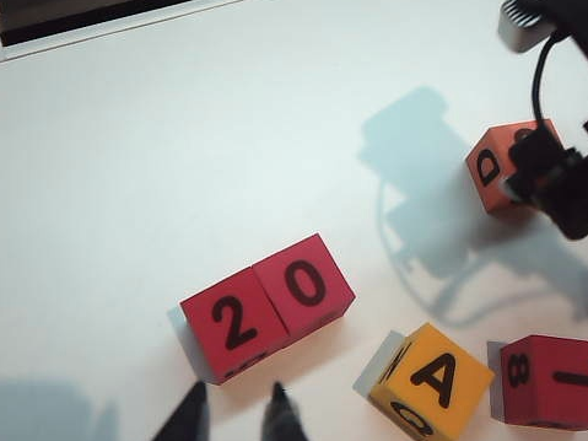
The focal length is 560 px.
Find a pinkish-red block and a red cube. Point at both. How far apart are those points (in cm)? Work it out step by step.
Pinkish-red block: at (308, 290), depth ≈ 35.9 cm
Red cube: at (559, 387), depth ≈ 34.6 cm
Difference across the image ≈ 16.4 cm
Depth difference = 35.9 - 34.6 = 1.3 cm
Total distance = sqrt(difference across the image^2 + depth difference^2) = sqrt(16.4^2 + 1.3^2) = 16.5 cm
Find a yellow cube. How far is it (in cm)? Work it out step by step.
Position in the image: (431, 387)
Opposite edges: (402, 426), (461, 349)
Size in the image = sqrt((461 - 402)^2 + (426 - 349)^2) = 97 px
Physical size ≈ 6.4 cm
Depth = focal length * physical size / size in the image = 560 * 6.4 / 97 = 36.9 cm
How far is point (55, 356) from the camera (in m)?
0.38
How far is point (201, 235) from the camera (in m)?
0.42
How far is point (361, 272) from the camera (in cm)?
42.0
